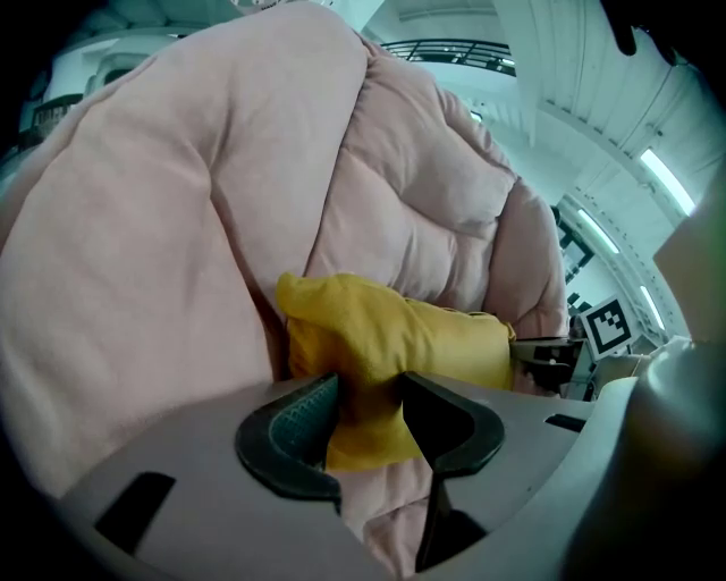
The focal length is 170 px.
### Is the distance from the camera to point 338,184 greater than the distance to point 378,243? Yes or no?
No.

### Which object, point 462,277 or point 365,342, has more distance to the camera? Tell me briefly.
Point 462,277.

### Point 363,312 — depth? Tell me briefly.
That's 96 mm.

### Estimate how far from the lens point 414,291 is. Tell me briefly.
Its depth is about 262 mm.

### How far is point 513,211 from where the picture was taken? Tell me briefly.
Around 292 mm.

